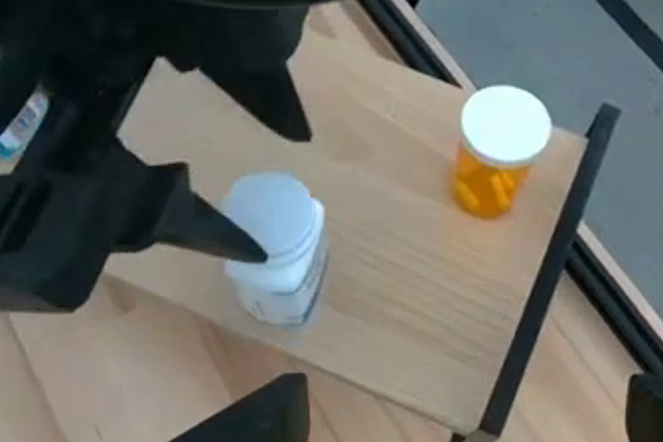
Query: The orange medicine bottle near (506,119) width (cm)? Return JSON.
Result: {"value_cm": 3.7}
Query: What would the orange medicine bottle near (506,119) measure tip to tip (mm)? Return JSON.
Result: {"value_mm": 72}
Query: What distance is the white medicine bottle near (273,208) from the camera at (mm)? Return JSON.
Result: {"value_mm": 272}
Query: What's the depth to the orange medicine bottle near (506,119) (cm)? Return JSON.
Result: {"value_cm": 31.5}
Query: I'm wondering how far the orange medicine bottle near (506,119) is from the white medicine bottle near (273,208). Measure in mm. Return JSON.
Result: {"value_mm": 124}
